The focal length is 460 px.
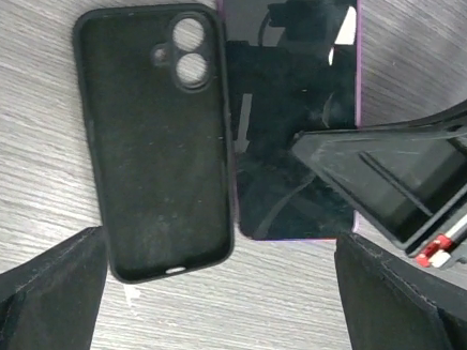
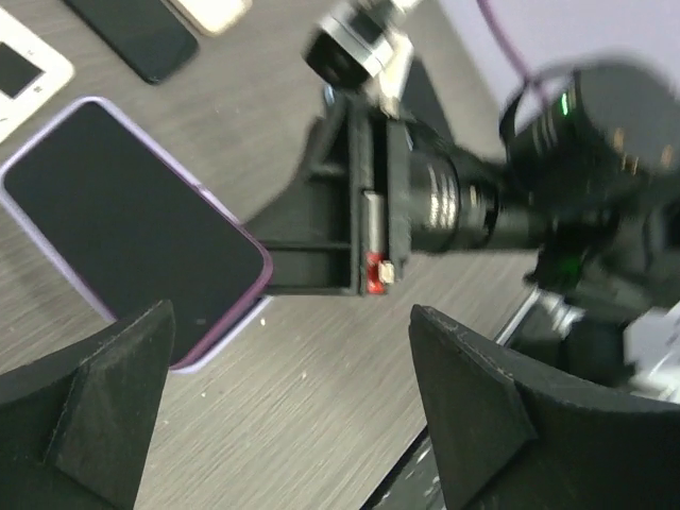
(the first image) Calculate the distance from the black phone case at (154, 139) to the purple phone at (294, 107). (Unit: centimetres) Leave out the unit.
7.9

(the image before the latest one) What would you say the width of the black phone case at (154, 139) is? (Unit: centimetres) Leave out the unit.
7.8

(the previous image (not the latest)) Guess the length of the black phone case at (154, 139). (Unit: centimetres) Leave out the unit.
15.4

